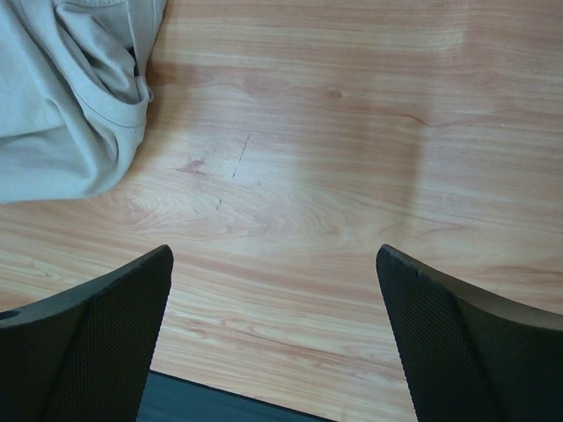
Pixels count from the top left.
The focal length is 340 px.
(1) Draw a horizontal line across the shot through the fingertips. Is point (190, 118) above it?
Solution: yes
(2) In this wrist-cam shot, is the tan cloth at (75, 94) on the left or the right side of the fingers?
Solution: left
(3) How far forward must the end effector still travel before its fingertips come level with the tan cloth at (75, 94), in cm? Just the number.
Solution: 10.4
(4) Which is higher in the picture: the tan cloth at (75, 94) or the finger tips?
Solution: the tan cloth at (75, 94)
